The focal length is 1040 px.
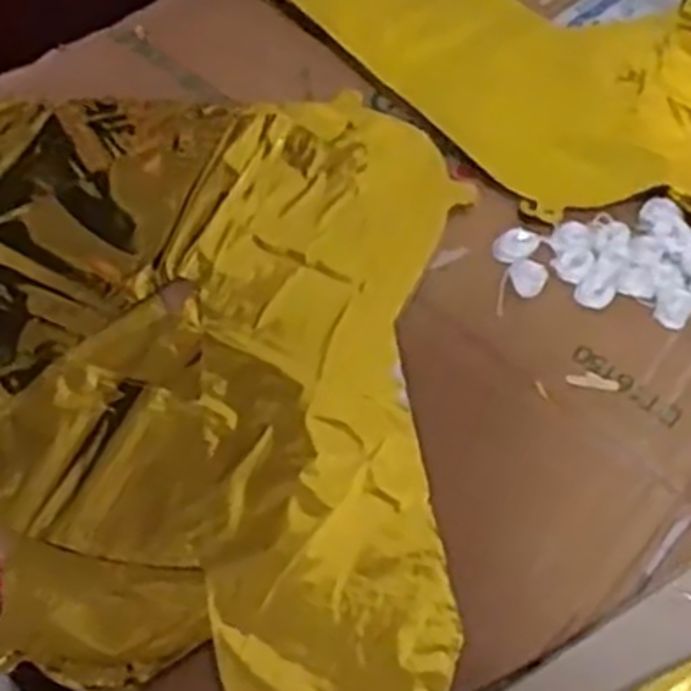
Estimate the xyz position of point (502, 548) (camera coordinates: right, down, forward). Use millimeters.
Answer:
(75, 97, 497)

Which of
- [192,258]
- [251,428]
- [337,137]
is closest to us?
[251,428]

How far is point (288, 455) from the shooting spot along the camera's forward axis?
20.32 inches

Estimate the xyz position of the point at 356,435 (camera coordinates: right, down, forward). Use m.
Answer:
(0.006, 0.046, 0.525)

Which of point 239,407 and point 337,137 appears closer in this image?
point 239,407

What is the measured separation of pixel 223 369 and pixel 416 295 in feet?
0.385

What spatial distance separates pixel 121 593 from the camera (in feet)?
1.538

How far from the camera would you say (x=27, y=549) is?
478 mm

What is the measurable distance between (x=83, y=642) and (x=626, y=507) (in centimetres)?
26.7

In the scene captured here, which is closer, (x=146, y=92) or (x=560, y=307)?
(x=560, y=307)

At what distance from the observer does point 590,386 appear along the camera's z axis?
1.825ft

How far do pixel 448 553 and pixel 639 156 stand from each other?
29.4 centimetres

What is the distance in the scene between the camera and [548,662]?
1.518 ft

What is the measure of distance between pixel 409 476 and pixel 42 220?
0.891ft

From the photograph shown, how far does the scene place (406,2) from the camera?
73.9cm

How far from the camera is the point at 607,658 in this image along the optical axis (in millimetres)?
463

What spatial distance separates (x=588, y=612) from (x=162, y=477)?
21.2 centimetres

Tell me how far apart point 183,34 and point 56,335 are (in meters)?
0.270

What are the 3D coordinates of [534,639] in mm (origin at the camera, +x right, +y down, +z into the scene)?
(85, 133, 470)

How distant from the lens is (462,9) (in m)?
0.740

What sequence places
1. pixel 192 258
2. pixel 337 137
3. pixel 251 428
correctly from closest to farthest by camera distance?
pixel 251 428 → pixel 192 258 → pixel 337 137

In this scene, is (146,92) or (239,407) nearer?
(239,407)

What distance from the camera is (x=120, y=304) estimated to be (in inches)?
22.22
